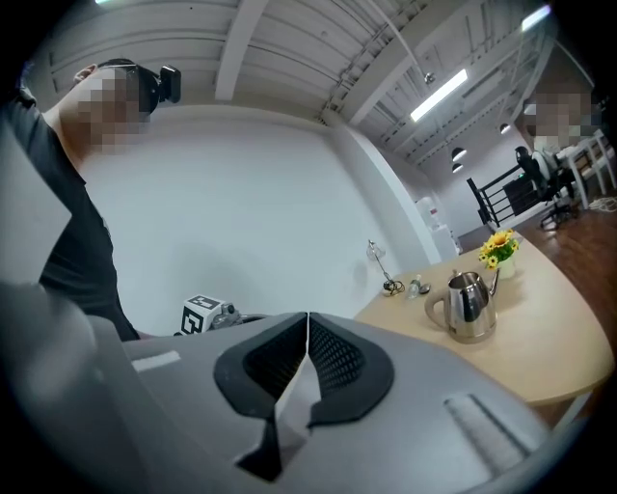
Checking the spot at pixel (389, 244) against the spot at pixel (415, 184), the one with less depth is the spot at pixel (389, 244).
The camera sees the spot at pixel (364, 140) at a depth of 1.6 m.
The picture puts the spot at pixel (441, 222) at a depth of 1.6 m.
Straight-line distance, the spot at pixel (415, 184) to the spot at pixel (441, 222): 2.3 m.
Straight-line distance, the spot at pixel (248, 127) to the spot at pixel (389, 244): 1.7 m.
